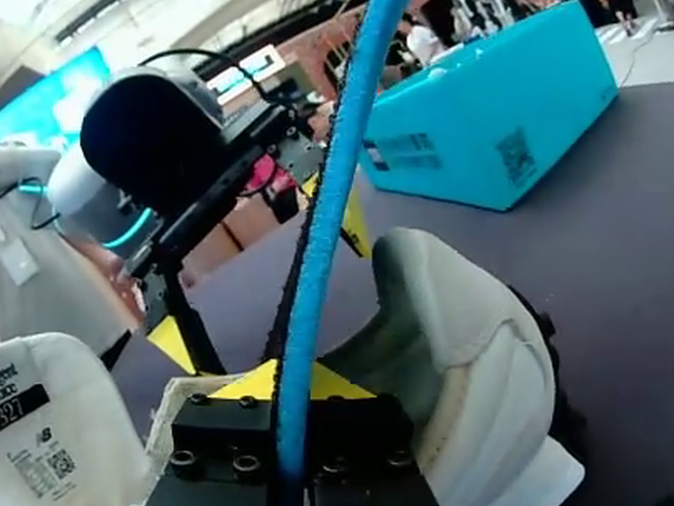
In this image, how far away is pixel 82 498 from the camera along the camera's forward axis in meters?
0.079

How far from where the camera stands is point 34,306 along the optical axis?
57.8 cm

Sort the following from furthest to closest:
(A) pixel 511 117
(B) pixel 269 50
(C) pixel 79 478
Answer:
1. (B) pixel 269 50
2. (A) pixel 511 117
3. (C) pixel 79 478

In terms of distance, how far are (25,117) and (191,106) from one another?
1.525 metres

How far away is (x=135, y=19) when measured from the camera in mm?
4216

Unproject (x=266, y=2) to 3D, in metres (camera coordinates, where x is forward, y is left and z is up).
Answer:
(5.240, 1.185, 4.651)

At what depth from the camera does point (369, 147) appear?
1.723 feet

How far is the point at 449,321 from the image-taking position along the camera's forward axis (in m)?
0.097

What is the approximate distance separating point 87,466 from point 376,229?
1.392 feet

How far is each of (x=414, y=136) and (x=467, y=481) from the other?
1.169ft

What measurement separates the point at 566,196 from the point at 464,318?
9.81 inches

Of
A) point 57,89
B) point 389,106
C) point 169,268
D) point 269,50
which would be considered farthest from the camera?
point 269,50

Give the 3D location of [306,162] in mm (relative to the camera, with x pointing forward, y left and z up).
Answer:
(169, 15, 44)

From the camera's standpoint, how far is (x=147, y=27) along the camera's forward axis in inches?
175.44

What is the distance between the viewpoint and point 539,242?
0.244 meters

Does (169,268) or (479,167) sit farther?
(479,167)

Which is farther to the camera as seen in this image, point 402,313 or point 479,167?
point 479,167

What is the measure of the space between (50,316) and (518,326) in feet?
2.925

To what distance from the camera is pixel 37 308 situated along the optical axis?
58.4 cm

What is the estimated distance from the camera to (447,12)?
470.2 centimetres

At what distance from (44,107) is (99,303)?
1.006 metres

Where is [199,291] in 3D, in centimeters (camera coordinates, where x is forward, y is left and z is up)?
(74.4, 30.6, -8.9)

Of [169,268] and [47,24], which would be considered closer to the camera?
[169,268]
